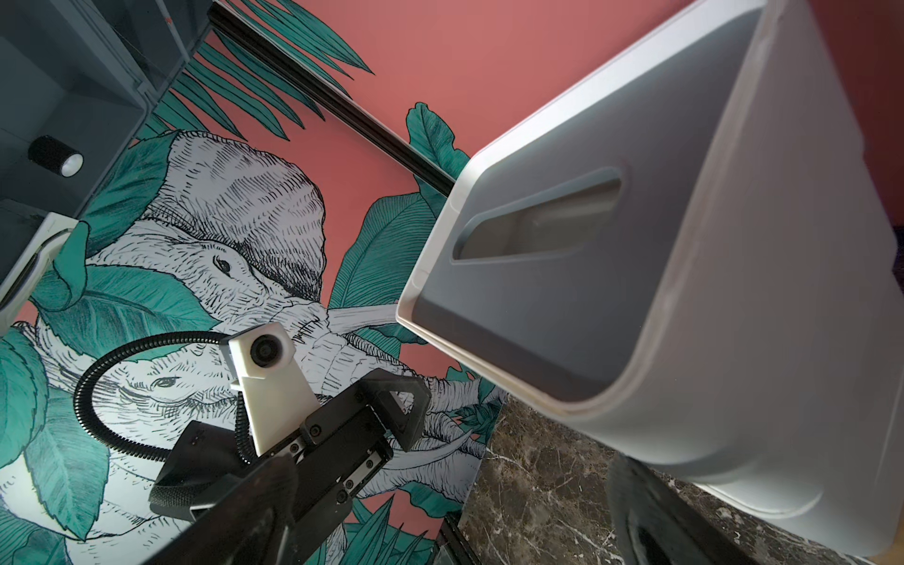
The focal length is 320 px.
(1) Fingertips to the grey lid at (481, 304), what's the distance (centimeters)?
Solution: Something like 6.7 cm.
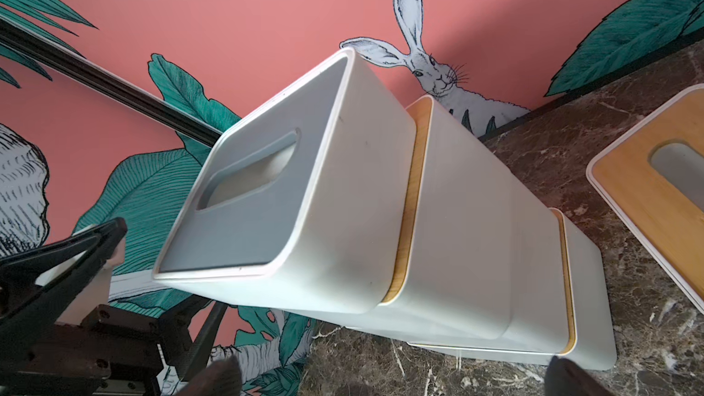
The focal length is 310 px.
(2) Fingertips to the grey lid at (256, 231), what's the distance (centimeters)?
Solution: Something like 9.4 cm.
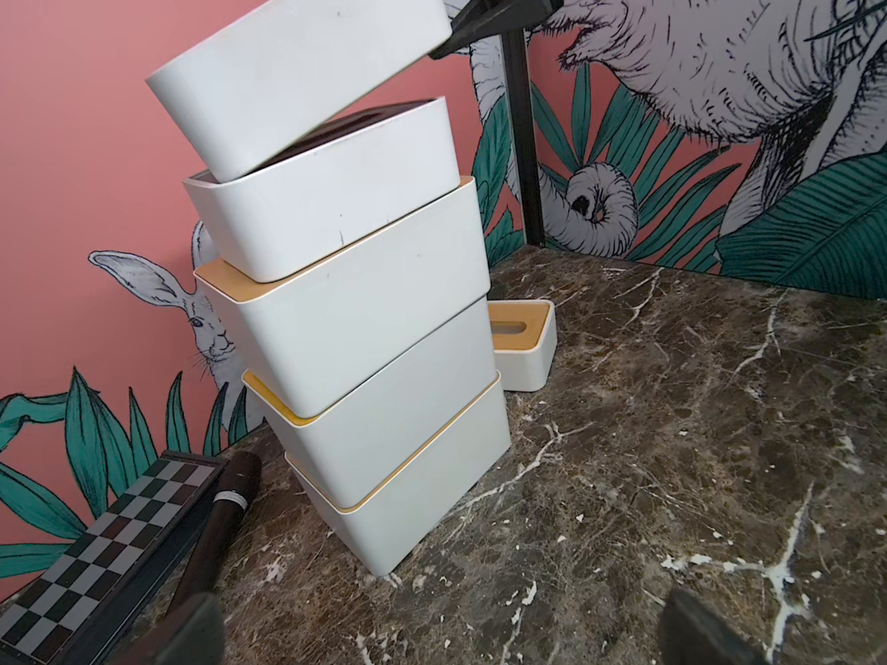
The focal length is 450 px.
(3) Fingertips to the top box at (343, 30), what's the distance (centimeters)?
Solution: Something like 29.1 cm.
